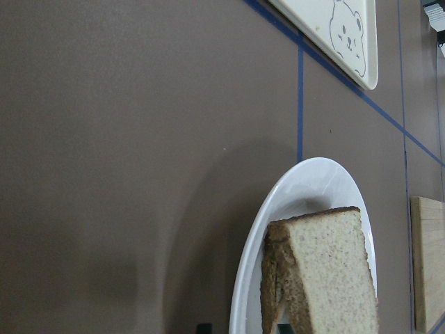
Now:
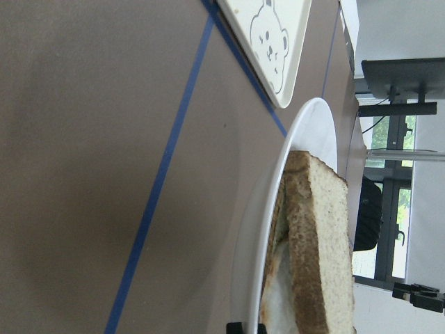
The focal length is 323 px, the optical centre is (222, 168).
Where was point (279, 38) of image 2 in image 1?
[354, 23]
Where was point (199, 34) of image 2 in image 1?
[297, 68]
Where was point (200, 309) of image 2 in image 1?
hidden
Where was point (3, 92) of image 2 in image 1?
[210, 193]
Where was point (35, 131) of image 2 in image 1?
[229, 209]
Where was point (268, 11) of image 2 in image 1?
[339, 6]
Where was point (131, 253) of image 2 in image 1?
hidden
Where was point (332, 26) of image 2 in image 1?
out of view
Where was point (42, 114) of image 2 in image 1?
[229, 196]
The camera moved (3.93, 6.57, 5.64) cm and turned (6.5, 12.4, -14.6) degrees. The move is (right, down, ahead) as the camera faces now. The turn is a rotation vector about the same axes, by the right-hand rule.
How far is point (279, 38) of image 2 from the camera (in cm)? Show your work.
Match in image 1: (354, 23)
Lens distortion: small
Corrected for the turn = (354, 23) rotated by (-6.5, -12.4, 14.6) degrees = (299, 98)
Parallax in y = 98 - 38 = 60 px
Pixels from centre = 98 - 168 = -70 px
Depth = (focal length * move down - pixels from centre * move ahead) / parallax = (323 * 6.57 - (-70) * 5.64) / 60 = (2122.11 - (-394.8)) / 60 = 2516.91 / 60 = 41.9 cm
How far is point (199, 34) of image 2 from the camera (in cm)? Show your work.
Match in image 1: (297, 68)
Lens distortion: small
Corrected for the turn = (297, 68) rotated by (-6.5, -12.4, 14.6) degrees = (242, 121)
Parallax in y = 121 - 34 = 87 px
Pixels from centre = 121 - 168 = -47 px
Depth = (focal length * move down - pixels from centre * move ahead) / parallax = (323 * 6.57 - (-47) * 5.64) / 87 = (2122.11 - (-265.08)) / 87 = 2387.19 / 87 = 27.4 cm
